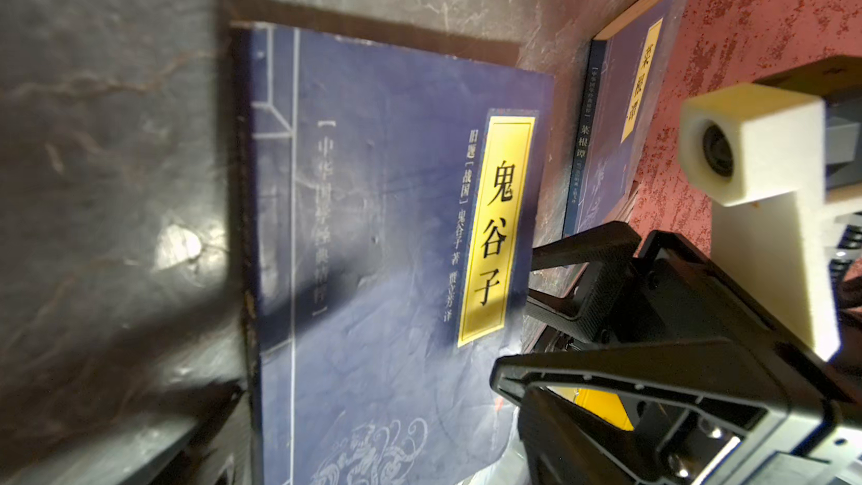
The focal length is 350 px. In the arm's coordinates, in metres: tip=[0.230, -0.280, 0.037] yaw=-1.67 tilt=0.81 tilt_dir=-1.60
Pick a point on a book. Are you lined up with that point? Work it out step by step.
Book: at (395, 144)
Where the gripper would land if lowered vertically: (336, 370)
Offset right in the picture: about 0.024 m
Offset up in the picture: about 0.060 m
Picture right, in the arm's axes = (cos(yaw), sin(yaw)) = (cos(-1.67), sin(-1.67)) = (-0.099, -0.995)
Picture up, in the arm's axes = (-sin(yaw), cos(yaw)) = (0.995, -0.099)
Move = offset right * picture right + offset up * picture up = 0.024 * (-0.099, -0.995) + 0.060 * (0.995, -0.099) = (0.057, -0.030) m
New position = tip + move = (0.230, -0.280) + (0.057, -0.030) = (0.287, -0.310) m
Length of the move = sqrt(0.057^2 + (-0.030)^2) = 0.064 m
Lined up (within 0.02 m)? 0.064 >= 0.02, so no
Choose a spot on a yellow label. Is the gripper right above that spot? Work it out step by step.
Yellow label: at (509, 133)
Where the gripper would land if lowered vertically: (336, 370)
Offset right in the picture: about 0.082 m
Offset up in the picture: about 0.054 m
Picture right, in the arm's axes = (cos(yaw), sin(yaw)) = (cos(-1.67), sin(-1.67)) = (-0.099, -0.995)
Picture up, in the arm's axes = (-sin(yaw), cos(yaw)) = (0.995, -0.099)
Move = offset right * picture right + offset up * picture up = 0.082 * (-0.099, -0.995) + 0.054 * (0.995, -0.099) = (0.046, -0.087) m
New position = tip + move = (0.230, -0.280) + (0.046, -0.087) = (0.276, -0.367) m
Length of the move = sqrt(0.046^2 + (-0.087)^2) = 0.098 m
Lined up (within 0.02 m)? 0.098 >= 0.02, so no
